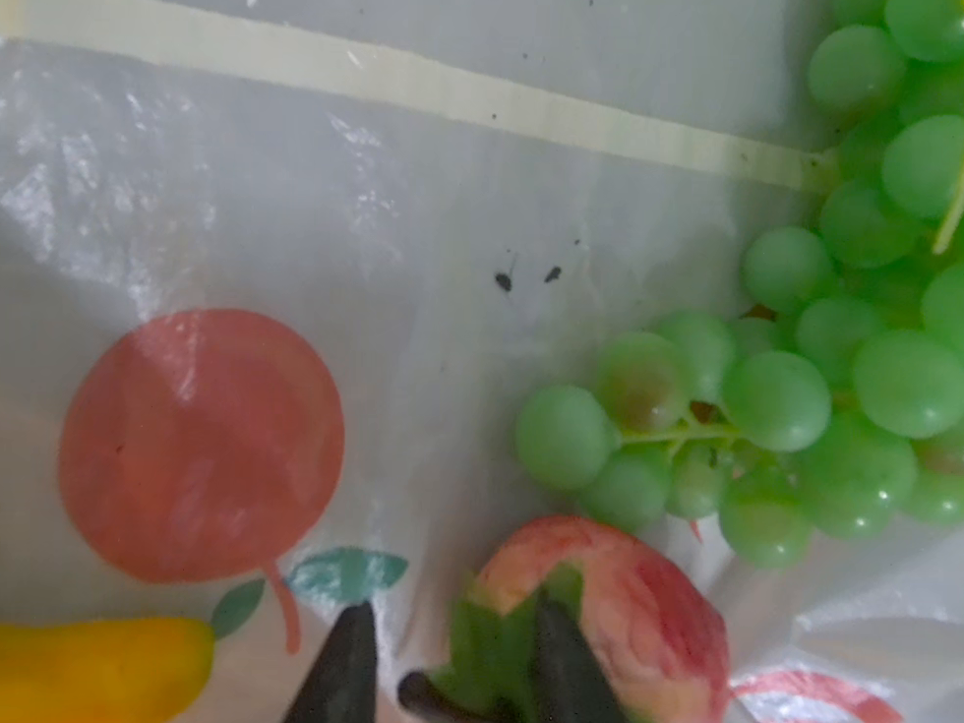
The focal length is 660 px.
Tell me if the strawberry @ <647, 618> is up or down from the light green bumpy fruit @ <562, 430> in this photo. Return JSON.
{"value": "down"}
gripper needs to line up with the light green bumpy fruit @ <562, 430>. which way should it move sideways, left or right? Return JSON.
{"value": "right"}
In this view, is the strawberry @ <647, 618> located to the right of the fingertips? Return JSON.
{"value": true}
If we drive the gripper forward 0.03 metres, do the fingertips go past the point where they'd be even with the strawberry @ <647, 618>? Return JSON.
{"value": true}
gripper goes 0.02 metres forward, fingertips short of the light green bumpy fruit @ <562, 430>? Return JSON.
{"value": true}
